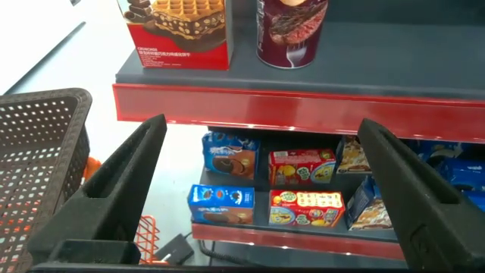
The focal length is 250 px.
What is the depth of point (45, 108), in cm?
32.6
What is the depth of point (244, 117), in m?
0.249
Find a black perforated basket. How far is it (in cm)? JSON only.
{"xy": [44, 142], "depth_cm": 35.5}
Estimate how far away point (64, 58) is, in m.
1.855
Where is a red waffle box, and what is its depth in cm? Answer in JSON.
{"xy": [180, 29], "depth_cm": 22.5}
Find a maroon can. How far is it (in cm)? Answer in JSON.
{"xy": [290, 18], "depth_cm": 21.6}
